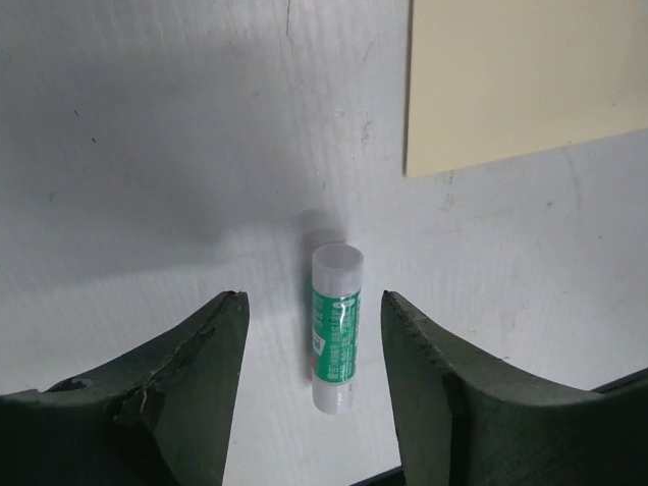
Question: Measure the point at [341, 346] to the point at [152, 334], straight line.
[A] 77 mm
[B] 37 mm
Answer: A

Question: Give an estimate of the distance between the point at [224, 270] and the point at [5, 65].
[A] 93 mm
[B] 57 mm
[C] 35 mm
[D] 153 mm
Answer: A

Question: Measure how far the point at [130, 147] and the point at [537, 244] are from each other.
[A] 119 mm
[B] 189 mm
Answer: B

